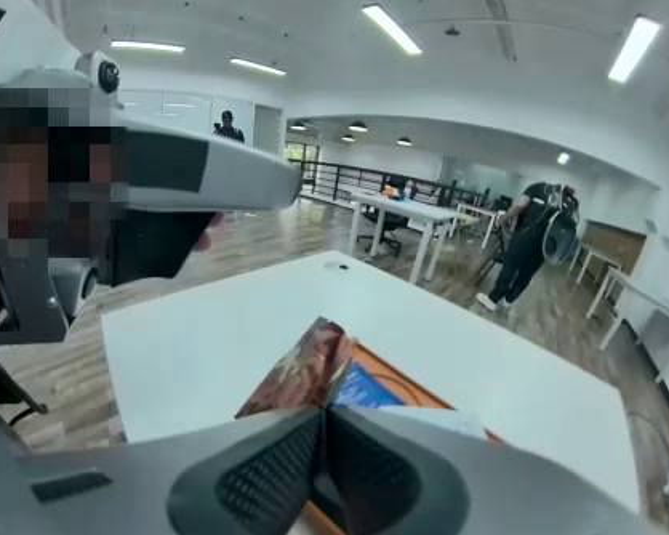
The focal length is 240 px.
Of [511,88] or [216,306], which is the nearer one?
[216,306]

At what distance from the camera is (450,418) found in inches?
6.11

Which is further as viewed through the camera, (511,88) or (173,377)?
(511,88)

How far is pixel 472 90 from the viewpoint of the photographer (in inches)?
120.97

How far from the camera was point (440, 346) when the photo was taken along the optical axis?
37.0 centimetres

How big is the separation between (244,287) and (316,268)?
0.188 meters

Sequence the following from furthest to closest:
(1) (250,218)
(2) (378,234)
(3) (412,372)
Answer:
(1) (250,218), (2) (378,234), (3) (412,372)

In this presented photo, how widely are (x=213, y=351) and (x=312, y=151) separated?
20.773 ft

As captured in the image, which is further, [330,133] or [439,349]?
[330,133]

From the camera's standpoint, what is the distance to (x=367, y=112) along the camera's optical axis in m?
4.292

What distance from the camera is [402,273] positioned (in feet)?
8.141

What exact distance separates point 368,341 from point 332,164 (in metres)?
5.755

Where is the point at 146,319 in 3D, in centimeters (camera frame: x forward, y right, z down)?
(31.6, -29.5, 7.8)

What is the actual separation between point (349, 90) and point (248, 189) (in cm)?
549.0

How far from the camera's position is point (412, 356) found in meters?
0.343

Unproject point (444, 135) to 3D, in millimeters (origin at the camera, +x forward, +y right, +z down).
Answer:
(4505, 2269, -2766)

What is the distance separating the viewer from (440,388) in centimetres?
28.9

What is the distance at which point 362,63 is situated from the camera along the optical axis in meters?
3.898

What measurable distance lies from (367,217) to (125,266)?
299.6 cm

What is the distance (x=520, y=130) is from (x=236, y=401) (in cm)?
447.7

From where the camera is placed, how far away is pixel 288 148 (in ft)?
18.176

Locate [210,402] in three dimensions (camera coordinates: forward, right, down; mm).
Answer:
(221, -135, 145)

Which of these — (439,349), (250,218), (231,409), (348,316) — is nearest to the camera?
(231,409)
